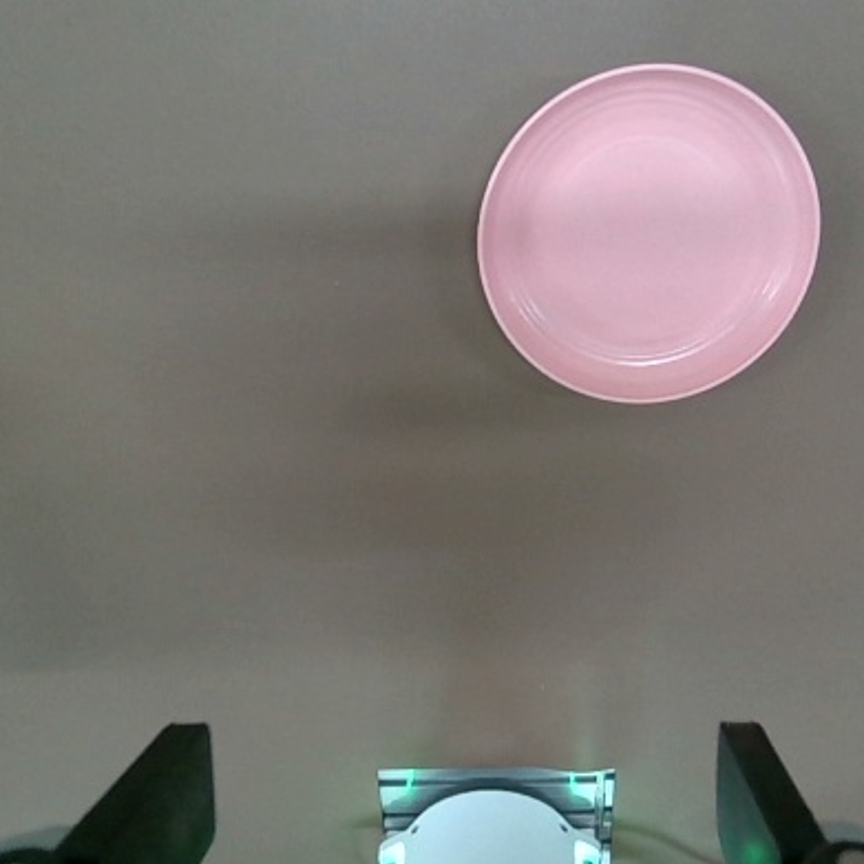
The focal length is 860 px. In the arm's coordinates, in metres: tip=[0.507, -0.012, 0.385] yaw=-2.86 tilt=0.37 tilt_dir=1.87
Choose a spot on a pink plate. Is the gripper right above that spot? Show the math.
Pink plate: at (650, 215)
Where the gripper would land: (497, 240)
Error right in the image: about 0.092 m
Error up in the image: about 0.011 m
Image right, in the arm's axes = (cos(yaw), sin(yaw)) = (cos(-2.86), sin(-2.86)) = (-0.961, -0.278)
Image up, in the arm's axes = (-sin(yaw), cos(yaw)) = (0.278, -0.961)
Move = error right * image right + error up * image up = 0.092 * (-0.961, -0.278) + 0.011 * (0.278, -0.961) = (-0.085, -0.036) m
Goal = tip + move = (0.507, -0.012) + (-0.085, -0.036) = (0.422, -0.048) m
Distance to move = sqrt((-0.085)^2 + (-0.036)^2) = 0.092 m
Lined up (within 0.02 m)? 0.092 >= 0.02, so no
